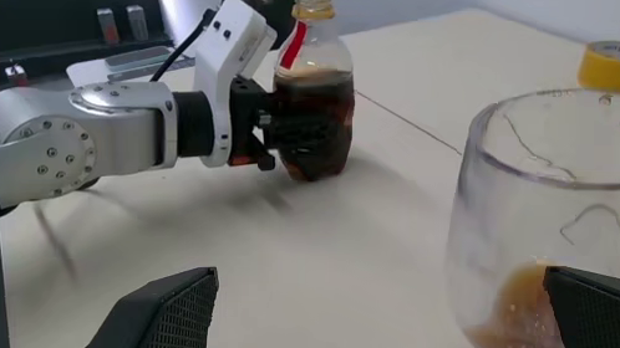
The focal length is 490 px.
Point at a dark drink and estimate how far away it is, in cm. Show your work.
Position in the image: (316, 98)
Edge pixels: (314, 71), (314, 179)
Span in the image = 179 − 71 = 108 px
Physical span ≈ 9.7 cm
Distance = focal length × physical span ÷ span in the image = 490 × 9.7 ÷ 108 = 44.0 cm
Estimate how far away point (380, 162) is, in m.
0.491
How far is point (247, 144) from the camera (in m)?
0.404
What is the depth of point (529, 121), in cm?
18.4
